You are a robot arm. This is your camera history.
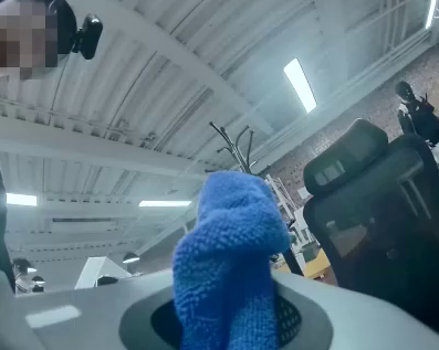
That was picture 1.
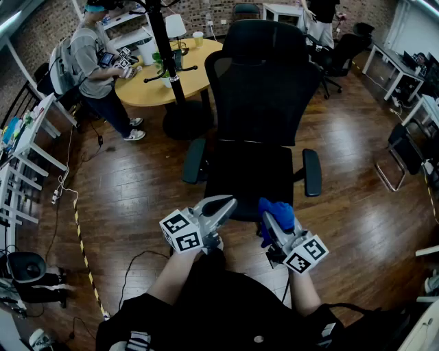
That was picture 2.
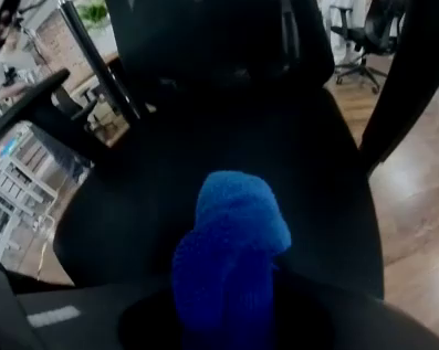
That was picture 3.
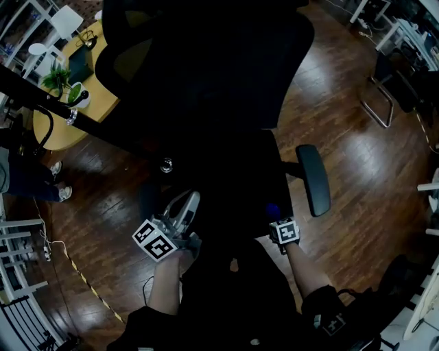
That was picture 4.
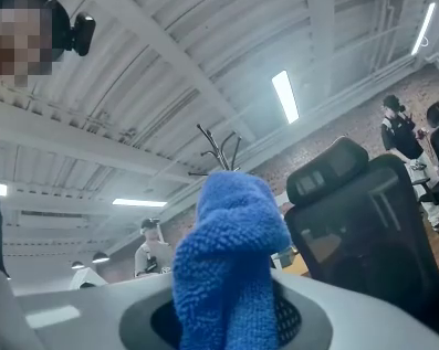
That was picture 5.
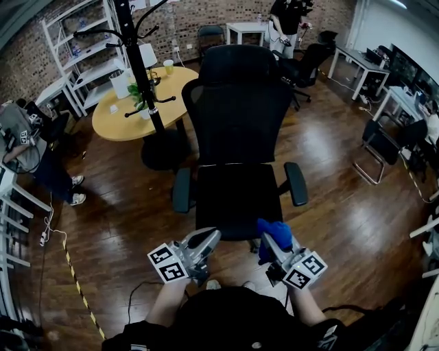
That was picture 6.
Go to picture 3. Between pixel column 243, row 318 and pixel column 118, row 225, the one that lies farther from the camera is pixel column 118, row 225.
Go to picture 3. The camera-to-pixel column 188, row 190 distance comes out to twenty-three centimetres.
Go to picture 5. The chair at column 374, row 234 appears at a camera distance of forty-one centimetres.
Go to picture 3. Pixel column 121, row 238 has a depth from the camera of twenty-two centimetres.
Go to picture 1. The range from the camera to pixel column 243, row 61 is one hundred eighty-six centimetres.
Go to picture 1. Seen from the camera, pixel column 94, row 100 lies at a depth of one hundred fifty-four centimetres.
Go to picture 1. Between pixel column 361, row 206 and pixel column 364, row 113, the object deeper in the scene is pixel column 364, row 113.
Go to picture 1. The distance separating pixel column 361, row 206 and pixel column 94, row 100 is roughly two hundred thirty-five centimetres.
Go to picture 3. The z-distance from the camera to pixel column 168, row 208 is twenty-two centimetres.
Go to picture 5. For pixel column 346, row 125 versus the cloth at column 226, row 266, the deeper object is pixel column 346, row 125.
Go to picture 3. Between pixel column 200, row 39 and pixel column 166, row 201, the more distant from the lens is pixel column 200, row 39.
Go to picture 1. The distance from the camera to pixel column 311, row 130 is two hundred eighty-eight centimetres.
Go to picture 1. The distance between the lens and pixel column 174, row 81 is one hundred seventy-nine centimetres.
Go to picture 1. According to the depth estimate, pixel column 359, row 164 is forty-nine centimetres from the camera.
